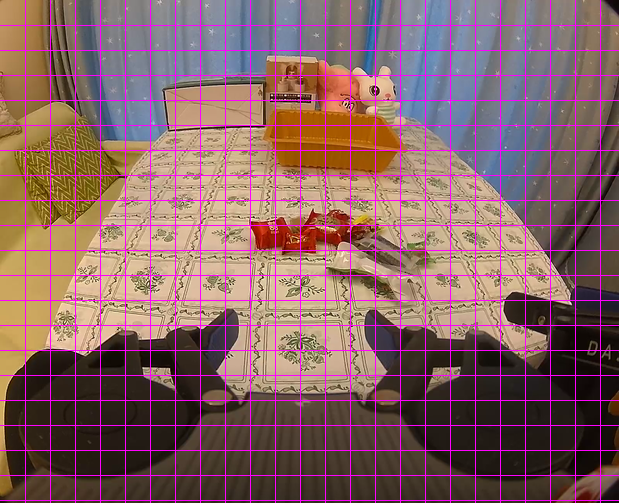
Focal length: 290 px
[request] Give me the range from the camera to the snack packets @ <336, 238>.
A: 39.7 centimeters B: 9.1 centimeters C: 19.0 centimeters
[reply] A: 39.7 centimeters
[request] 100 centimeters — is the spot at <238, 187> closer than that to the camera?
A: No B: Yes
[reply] B: Yes
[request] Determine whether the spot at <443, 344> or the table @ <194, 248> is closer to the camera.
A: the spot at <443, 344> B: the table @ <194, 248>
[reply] A: the spot at <443, 344>
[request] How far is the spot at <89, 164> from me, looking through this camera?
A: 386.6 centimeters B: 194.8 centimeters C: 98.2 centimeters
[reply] C: 98.2 centimeters
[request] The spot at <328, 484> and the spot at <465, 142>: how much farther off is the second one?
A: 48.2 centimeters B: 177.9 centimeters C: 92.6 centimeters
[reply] C: 92.6 centimeters
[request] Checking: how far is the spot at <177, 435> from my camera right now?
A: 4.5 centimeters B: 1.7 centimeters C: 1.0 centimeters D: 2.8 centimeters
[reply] A: 4.5 centimeters
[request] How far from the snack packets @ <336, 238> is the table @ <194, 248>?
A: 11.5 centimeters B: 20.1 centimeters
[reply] B: 20.1 centimeters
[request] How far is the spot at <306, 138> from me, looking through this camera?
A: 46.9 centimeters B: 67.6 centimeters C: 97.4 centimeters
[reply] B: 67.6 centimeters
